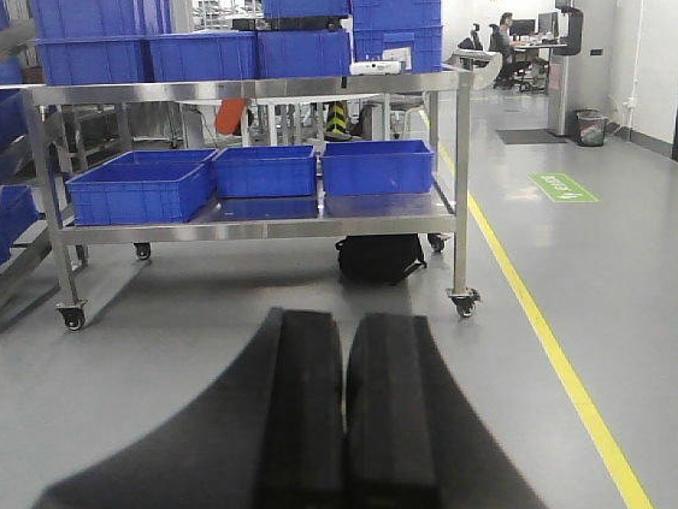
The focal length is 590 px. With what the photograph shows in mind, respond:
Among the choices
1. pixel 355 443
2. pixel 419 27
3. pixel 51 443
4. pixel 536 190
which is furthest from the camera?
pixel 536 190

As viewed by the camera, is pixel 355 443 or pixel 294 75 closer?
pixel 355 443

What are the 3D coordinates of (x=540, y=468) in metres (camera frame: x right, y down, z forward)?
(0.462, 0.492, 1.414)

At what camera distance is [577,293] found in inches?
89.89

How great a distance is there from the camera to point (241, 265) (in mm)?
2643

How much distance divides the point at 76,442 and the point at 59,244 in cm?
75.3

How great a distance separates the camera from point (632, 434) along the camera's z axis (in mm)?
1519

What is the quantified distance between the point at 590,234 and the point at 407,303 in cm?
118.1

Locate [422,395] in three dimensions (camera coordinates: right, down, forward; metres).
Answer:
(0.011, 0.019, 0.084)

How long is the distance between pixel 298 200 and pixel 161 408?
0.923 m

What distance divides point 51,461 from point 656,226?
275.6cm

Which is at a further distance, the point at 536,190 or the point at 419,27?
the point at 536,190

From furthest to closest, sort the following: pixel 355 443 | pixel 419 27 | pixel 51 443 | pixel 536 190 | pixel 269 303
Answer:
pixel 536 190, pixel 269 303, pixel 419 27, pixel 51 443, pixel 355 443

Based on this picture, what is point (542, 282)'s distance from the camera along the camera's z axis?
237.6cm

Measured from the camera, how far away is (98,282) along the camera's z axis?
252.6 cm

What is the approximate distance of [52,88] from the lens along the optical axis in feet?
6.032

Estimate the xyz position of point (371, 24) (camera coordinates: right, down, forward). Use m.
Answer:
(0.106, -0.745, 1.895)

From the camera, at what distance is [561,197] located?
11.392ft

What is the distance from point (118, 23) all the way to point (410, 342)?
6.583 feet

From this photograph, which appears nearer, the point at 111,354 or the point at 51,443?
the point at 51,443

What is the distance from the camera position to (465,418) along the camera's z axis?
0.270ft

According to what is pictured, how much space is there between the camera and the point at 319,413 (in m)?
0.083

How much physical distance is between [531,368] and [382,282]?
2.497ft
